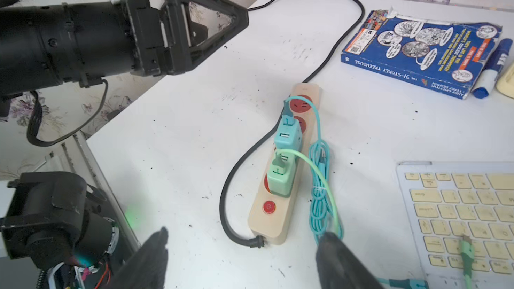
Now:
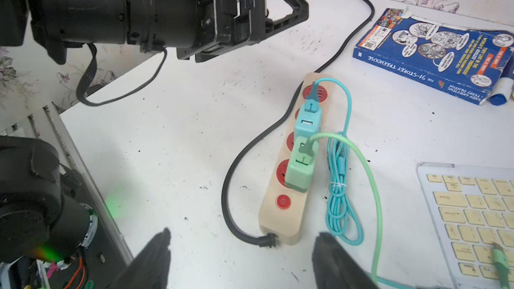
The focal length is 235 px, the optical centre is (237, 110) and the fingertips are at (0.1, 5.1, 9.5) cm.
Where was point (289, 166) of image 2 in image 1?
[268, 177]
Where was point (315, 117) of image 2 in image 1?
[292, 130]
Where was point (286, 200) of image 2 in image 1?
[271, 205]
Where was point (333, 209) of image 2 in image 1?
[315, 211]
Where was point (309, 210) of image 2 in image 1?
[295, 213]
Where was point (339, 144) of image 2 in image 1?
[318, 152]
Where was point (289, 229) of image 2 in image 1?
[274, 231]
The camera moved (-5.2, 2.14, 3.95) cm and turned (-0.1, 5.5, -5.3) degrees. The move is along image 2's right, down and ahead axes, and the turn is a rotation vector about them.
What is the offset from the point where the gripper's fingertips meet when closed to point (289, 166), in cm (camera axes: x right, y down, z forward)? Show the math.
In image 1: (268, 177)
Lens distortion: small
With the camera's turn undone = (268, 177) rotated by (0.1, -5.5, 5.3) degrees = (239, 178)
Disparity in x = 239 - 289 = -50 px
Pixels from centre = 239 - 237 = 2 px
Depth = (focal length × move right - pixels from centre × move ahead) / disparity = (235 × (-5.2) - 2 × 3.95) / (-50) = (-1222 - 7.9) / (-50) = -1229.9 / (-50) = 24.6 cm
Right of the camera ≈ 5.4 cm
Down from the camera ≈ 5.5 cm
From the fingertips = (right, down, depth) - fingertips = (5.4, 5.5, 24.6) - (0.1, 5.1, 9.5) = (5.3, 0.4, 15.1) cm
Is that point where the fingertips would close? no
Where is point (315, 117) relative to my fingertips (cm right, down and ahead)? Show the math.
In image 1: (292, 130)
Lens distortion: small
With the camera's turn undone = (292, 130) rotated by (0.1, -5.5, 5.3) degrees = (267, 133)
Disparity in x = 267 - 315 = -48 px
Pixels from centre = 267 - 237 = 30 px
Depth = (focal length × move right - pixels from centre × move ahead) / disparity = (235 × (-5.2) - 30 × 3.95) / (-48) = (-1222 - 118.5) / (-48) = -1340.5 / (-48) = 27.9 cm
Right of the camera = (x - centre x) × depth / focal length = (315 - 237) × 27.9 / 235 = 9.3 cm
Down from the camera = (y - centre y) × depth / focal length = (117 - 110) × 27.9 / 235 = 0.8 cm
From the fingertips = (right, down, depth) - fingertips = (9.3, 0.8, 27.9) - (0.1, 5.1, 9.5) = (9.2, -4.3, 18.4) cm
Is that point where the fingertips would close? no
